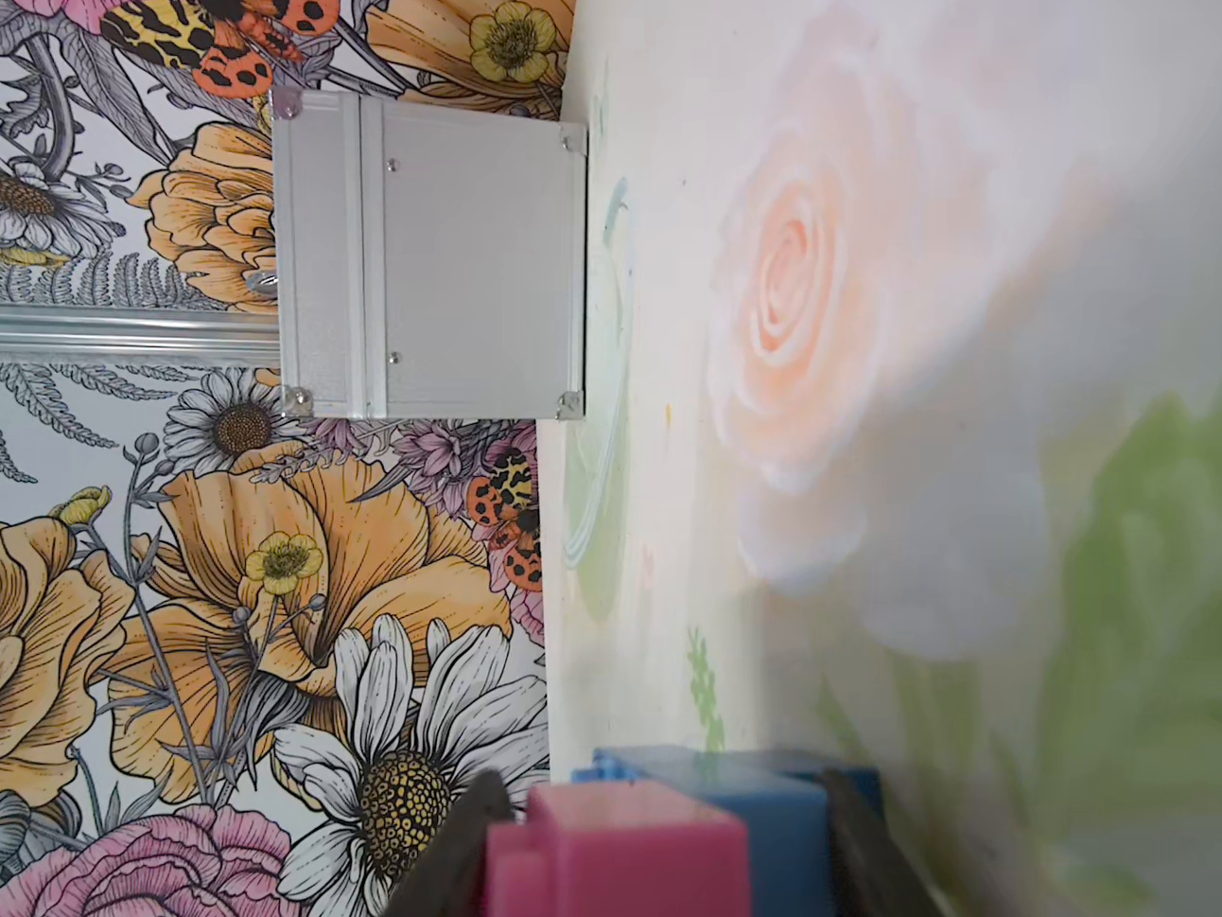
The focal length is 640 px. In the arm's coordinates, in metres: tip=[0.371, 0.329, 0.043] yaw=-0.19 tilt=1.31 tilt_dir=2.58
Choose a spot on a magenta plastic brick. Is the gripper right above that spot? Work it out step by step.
Magenta plastic brick: pixel (634, 877)
Spot straight below the gripper: (893, 749)
Gap right in the picture: about 0.028 m (measured in the arm's xy plane; from this camera angle, the point appears left of the landing spot)
Gap up in the picture: about 0.010 m (measured in the arm's xy plane; from this camera angle, the point appears below the landing spot)
Picture right, in the arm's axes = (cos(yaw), sin(yaw)) = (cos(-0.19), sin(-0.19)) = (0.982, -0.189)
Picture up, in the arm's axes = (-sin(yaw), cos(yaw)) = (0.189, 0.982)
Move = gap right * picture right + gap up * picture up = 0.028 * (0.982, -0.189) + 0.010 * (0.189, 0.982) = (0.029, 0.005) m
New position = tip + move = (0.371, 0.329) + (0.029, 0.005) = (0.400, 0.334) m
Length of the move = sqrt(0.029^2 + 0.005^2) = 0.029 m
Lined up (within 0.02 m)? 0.029 >= 0.02, so no
